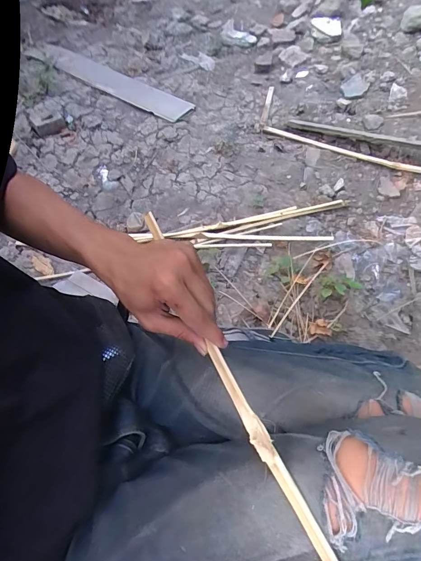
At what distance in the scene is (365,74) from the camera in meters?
1.223

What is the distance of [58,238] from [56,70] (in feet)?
4.212

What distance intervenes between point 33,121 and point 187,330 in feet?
3.785

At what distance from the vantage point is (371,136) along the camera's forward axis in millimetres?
1078

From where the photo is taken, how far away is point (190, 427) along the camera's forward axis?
0.448 meters

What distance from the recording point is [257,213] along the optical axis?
1020 millimetres

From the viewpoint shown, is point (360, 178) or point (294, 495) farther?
point (360, 178)

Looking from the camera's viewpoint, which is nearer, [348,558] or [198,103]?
[348,558]

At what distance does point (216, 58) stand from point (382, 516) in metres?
1.467

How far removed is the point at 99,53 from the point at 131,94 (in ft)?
1.005

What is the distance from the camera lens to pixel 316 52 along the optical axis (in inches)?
51.06

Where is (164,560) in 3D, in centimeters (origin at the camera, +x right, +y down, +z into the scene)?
(-4.2, 25.5, 32.7)

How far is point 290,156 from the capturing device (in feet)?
3.658

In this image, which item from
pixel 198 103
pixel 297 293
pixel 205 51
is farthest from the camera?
pixel 205 51

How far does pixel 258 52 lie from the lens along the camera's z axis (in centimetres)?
131.3

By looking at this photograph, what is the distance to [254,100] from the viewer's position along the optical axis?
1.241 meters

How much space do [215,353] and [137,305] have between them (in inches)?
3.47

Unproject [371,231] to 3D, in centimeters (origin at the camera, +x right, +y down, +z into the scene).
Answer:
(44.5, -13.4, 99.4)

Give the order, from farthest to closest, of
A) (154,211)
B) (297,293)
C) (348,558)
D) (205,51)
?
1. (205,51)
2. (154,211)
3. (297,293)
4. (348,558)

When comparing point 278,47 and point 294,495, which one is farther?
point 278,47

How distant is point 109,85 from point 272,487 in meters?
1.408

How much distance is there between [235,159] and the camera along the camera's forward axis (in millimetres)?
1132

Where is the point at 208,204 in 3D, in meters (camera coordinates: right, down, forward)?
(-0.005, -0.222, 1.051)
